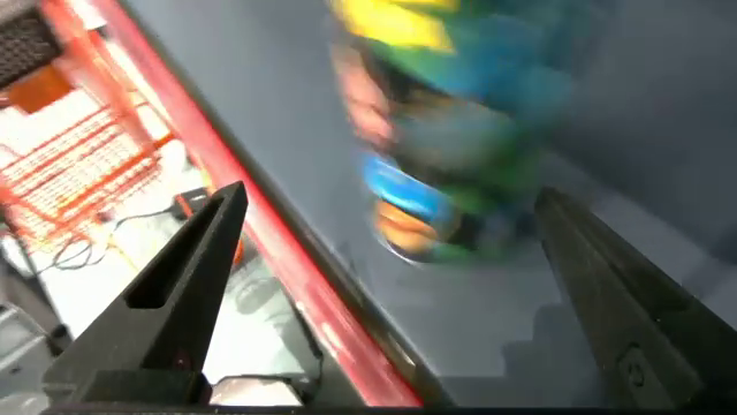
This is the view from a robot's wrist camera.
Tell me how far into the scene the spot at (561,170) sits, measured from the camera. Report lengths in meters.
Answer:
0.206 meters
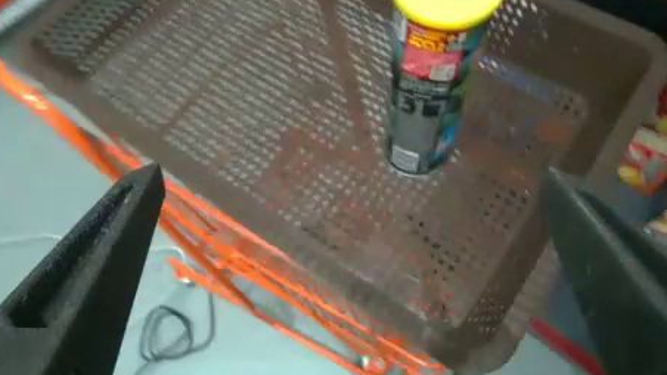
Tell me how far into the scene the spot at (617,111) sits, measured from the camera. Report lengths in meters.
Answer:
0.442 meters
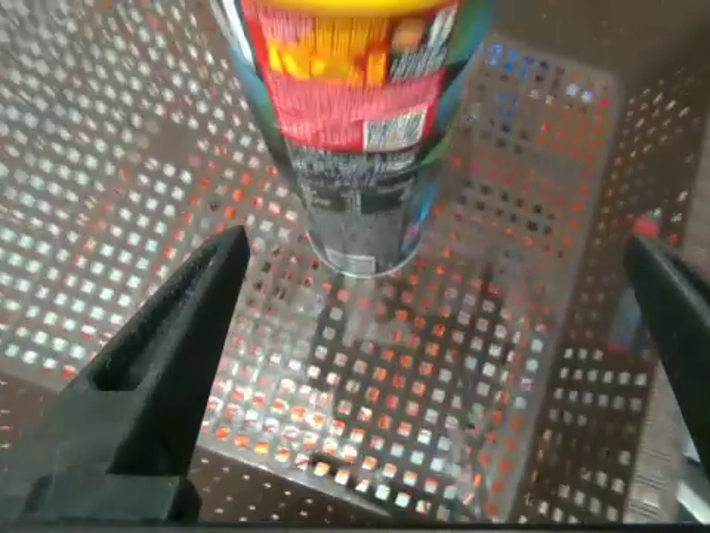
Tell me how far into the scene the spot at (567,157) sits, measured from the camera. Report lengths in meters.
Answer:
0.289 meters
